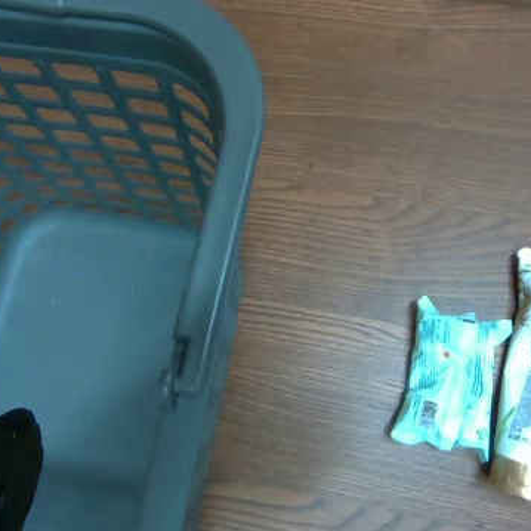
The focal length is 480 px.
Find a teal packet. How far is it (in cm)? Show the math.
Pixel: (448, 398)
Endpoints: (439, 447), (466, 313)
Apparent size = sqrt((466 - 439)^2 + (447 - 313)^2) = 137 px
Actual size: about 11.4 cm
Distance from the camera = focal length * actual size / apparent size = 480 * 11.4 / 137 = 39.9 cm
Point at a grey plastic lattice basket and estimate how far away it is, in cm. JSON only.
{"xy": [37, 126], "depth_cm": 31.7}
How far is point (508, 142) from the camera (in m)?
0.489
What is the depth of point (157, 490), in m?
0.189
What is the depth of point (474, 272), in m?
0.457
